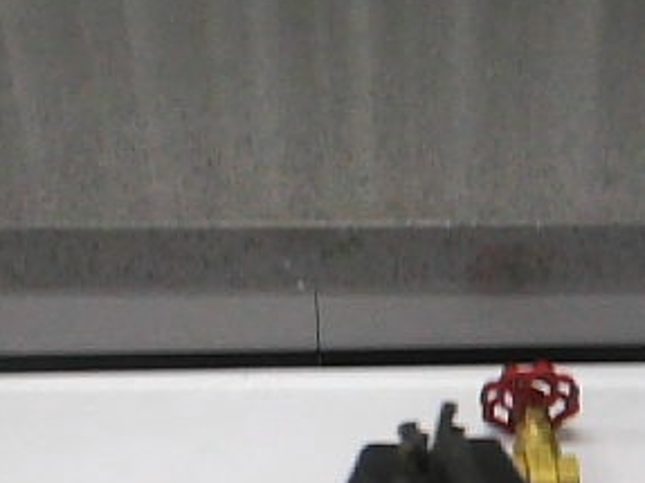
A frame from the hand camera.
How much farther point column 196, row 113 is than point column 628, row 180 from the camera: 14 cm.
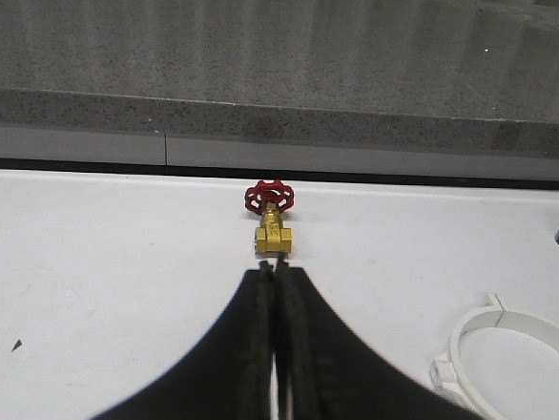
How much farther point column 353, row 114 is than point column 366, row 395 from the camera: 44 cm.
